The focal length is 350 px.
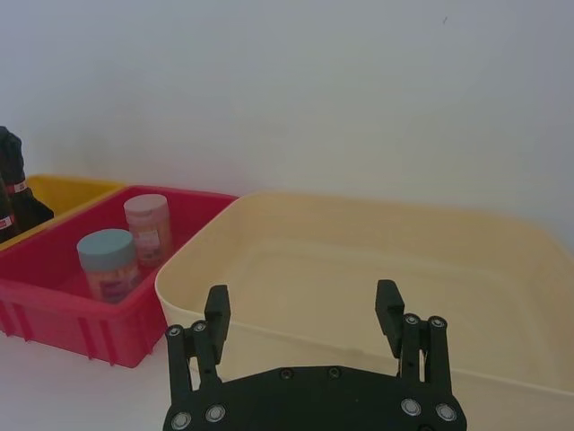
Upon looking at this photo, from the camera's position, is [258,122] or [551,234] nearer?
[551,234]

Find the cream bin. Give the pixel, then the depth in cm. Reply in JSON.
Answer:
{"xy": [206, 260], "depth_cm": 37.4}

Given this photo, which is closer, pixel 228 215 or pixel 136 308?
pixel 136 308

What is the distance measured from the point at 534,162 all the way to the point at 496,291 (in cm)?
14.7

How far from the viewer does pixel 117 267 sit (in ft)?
1.067

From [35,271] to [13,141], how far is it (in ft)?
0.583

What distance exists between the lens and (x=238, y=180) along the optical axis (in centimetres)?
49.5

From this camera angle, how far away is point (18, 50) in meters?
0.500

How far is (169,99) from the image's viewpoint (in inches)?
18.57

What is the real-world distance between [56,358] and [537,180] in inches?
20.42

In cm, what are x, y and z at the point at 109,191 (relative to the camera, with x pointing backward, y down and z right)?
(-48.7, -3.3, -24.8)

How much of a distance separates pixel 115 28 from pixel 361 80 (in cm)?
32.3

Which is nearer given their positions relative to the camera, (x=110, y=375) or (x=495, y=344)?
(x=110, y=375)

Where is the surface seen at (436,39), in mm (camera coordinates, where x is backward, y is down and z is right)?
(-358, -180, 151)

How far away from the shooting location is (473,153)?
1.295 feet

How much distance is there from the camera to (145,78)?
0.468 metres

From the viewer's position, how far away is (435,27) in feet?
1.160

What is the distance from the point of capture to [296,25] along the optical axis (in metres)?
0.391
